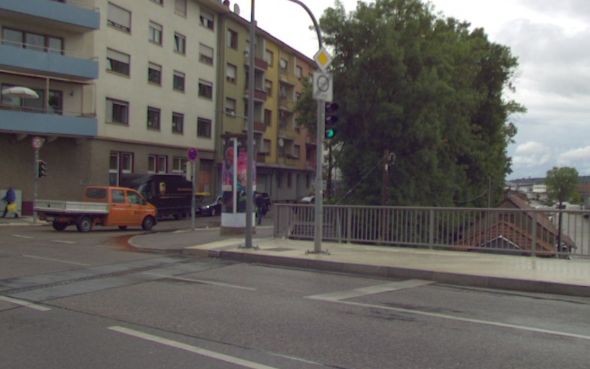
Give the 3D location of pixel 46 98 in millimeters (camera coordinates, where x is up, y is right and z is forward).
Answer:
(4538, -13391, 34313)

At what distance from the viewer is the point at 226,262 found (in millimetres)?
21423

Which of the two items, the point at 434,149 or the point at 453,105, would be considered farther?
the point at 453,105

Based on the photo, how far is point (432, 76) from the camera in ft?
101

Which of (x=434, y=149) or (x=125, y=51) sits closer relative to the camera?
(x=434, y=149)

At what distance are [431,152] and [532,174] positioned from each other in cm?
2208

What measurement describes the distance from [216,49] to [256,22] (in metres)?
38.4

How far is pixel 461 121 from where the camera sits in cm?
4426

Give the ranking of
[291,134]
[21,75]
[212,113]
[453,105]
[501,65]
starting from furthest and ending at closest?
[291,134] → [501,65] → [212,113] → [453,105] → [21,75]

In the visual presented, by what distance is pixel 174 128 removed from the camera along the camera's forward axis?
4679 cm

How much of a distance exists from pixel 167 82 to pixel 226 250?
26670mm

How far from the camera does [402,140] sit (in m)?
33.5

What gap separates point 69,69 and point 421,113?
20410 mm

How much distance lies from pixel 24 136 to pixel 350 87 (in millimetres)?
18222

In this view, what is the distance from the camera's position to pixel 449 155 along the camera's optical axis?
147ft

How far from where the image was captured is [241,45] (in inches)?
2189

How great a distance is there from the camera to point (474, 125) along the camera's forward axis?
147ft

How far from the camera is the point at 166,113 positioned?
45638 millimetres

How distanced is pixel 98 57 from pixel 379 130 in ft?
54.6

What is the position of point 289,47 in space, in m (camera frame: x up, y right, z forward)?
(14.51, -0.54, 68.12)

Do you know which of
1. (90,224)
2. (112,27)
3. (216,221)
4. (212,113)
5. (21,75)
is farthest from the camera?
(212,113)

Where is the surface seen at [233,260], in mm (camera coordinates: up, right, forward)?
(-2497, -2063, 21369)

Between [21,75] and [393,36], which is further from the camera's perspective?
[21,75]
